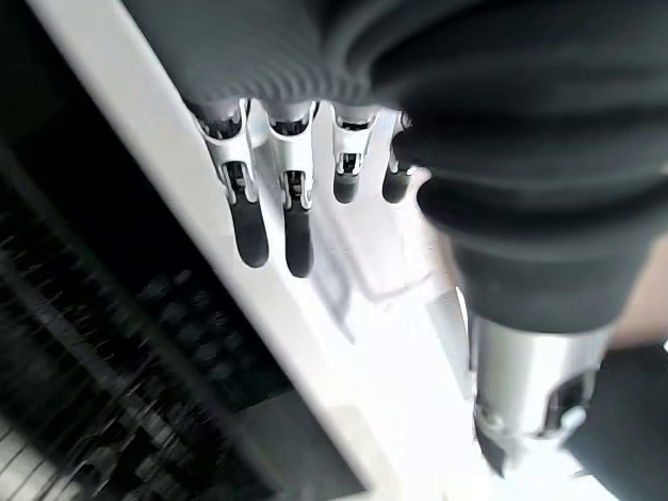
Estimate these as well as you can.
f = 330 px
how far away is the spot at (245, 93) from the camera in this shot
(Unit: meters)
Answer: About 0.077 m from the camera.
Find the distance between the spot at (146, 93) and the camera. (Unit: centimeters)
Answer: Somewhere near 21.3 cm.
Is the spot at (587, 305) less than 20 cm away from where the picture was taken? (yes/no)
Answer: yes
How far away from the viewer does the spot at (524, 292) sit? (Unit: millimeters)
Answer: I'd say 70 mm.
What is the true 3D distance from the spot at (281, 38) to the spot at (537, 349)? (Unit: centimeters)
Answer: Roughly 9.3 cm in a straight line.
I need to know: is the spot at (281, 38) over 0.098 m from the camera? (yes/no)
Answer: no
